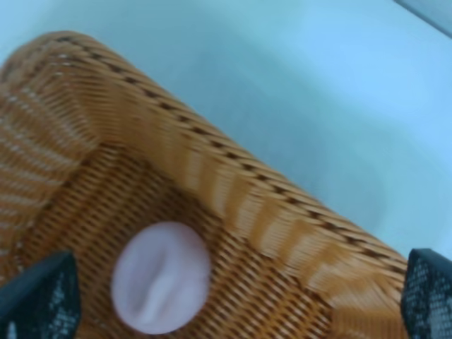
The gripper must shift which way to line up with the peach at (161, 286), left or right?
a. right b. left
b.
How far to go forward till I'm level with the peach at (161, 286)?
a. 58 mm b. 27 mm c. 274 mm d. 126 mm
d.
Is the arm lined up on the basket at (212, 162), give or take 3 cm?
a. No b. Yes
b.
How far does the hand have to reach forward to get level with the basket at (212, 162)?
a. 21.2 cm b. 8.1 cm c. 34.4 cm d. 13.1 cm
d.
